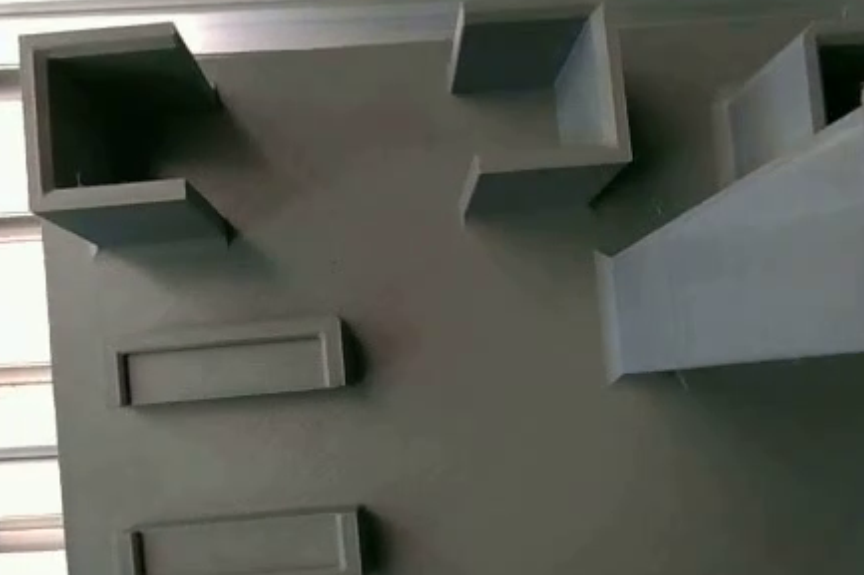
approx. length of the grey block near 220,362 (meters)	0.06
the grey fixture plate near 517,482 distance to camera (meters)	0.20
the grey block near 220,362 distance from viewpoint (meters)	0.19
